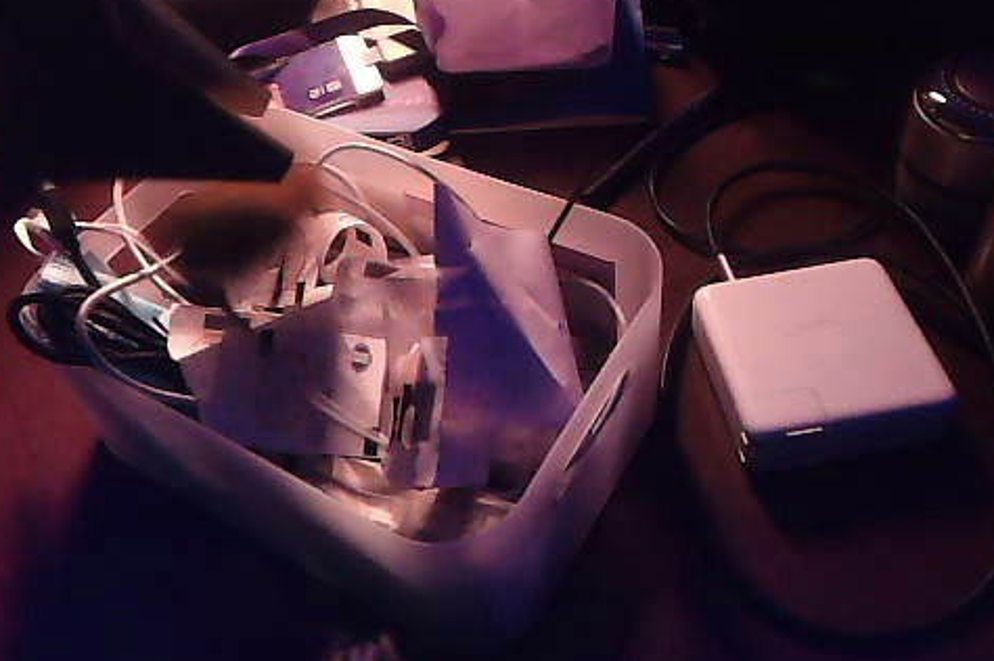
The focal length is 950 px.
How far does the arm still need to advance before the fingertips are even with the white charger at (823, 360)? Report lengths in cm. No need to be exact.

24 cm

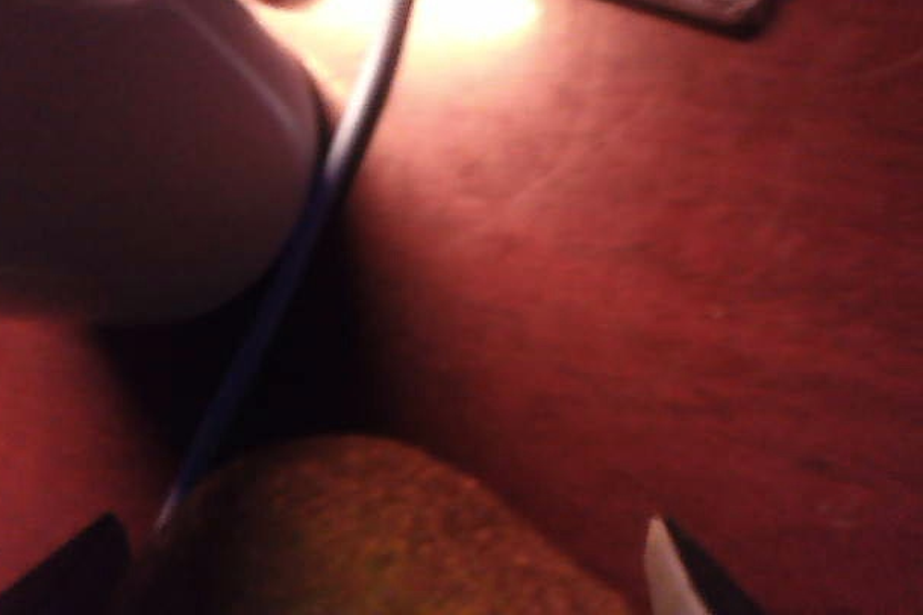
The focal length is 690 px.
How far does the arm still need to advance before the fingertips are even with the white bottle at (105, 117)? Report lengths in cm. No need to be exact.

1 cm

